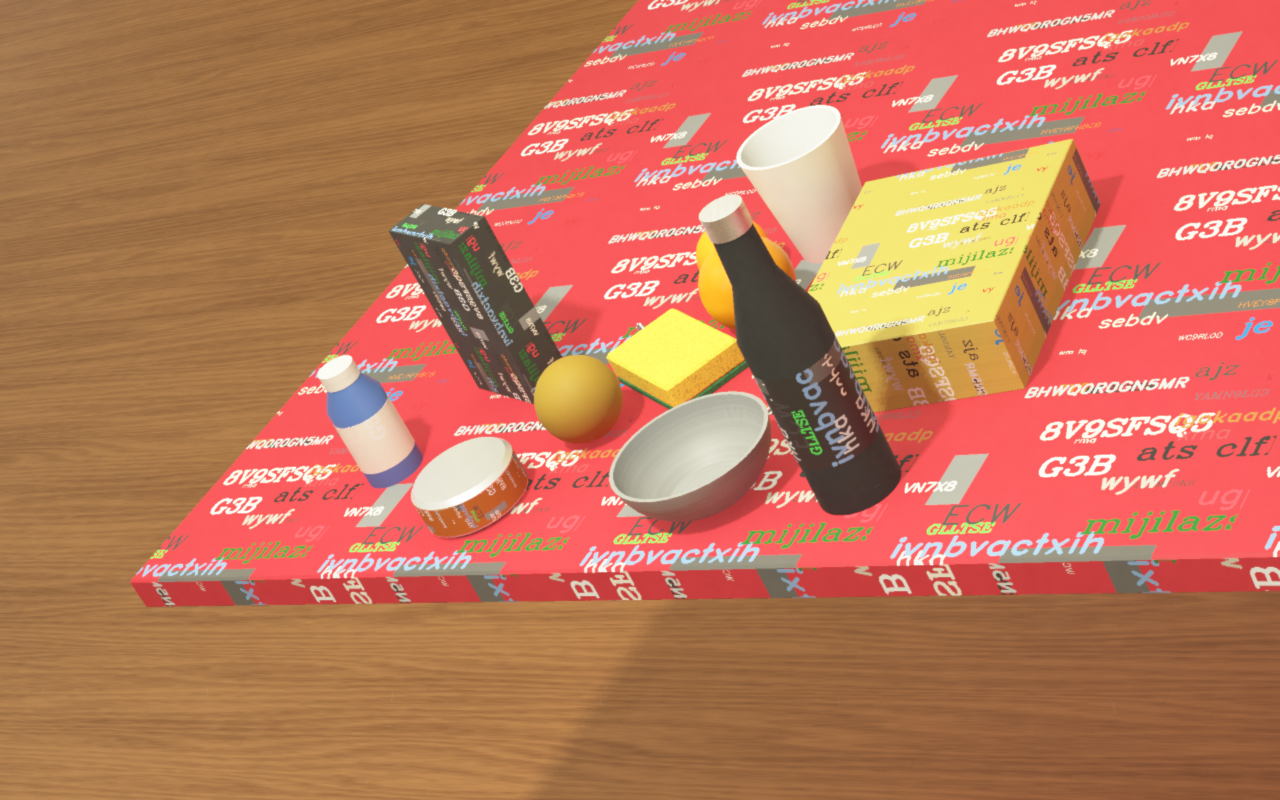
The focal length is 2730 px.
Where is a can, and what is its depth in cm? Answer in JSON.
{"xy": [469, 487], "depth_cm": 200.9}
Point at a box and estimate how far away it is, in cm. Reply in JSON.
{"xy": [477, 299], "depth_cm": 209.7}
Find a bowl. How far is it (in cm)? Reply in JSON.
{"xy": [694, 458], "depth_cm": 195.0}
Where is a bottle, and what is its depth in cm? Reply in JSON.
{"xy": [369, 424], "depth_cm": 211.7}
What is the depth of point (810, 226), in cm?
210.6
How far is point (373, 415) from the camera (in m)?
2.116
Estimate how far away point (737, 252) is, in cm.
173.5
